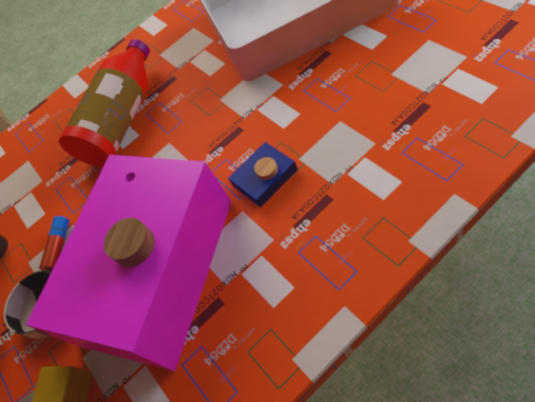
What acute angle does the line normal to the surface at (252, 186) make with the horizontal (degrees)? 90
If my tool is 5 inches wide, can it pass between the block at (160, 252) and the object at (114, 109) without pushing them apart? no
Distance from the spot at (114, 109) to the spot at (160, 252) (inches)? 10
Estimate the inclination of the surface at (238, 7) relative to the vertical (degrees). 90
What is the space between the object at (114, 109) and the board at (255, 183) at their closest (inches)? 6
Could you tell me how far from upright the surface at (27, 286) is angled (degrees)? 2
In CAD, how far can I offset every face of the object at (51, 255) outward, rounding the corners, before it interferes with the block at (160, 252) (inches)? 3
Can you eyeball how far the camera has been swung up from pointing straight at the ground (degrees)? 34
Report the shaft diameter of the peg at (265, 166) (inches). 1
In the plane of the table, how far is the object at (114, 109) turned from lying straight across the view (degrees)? 75
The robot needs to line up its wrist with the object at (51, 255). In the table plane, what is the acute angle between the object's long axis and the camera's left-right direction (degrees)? 89
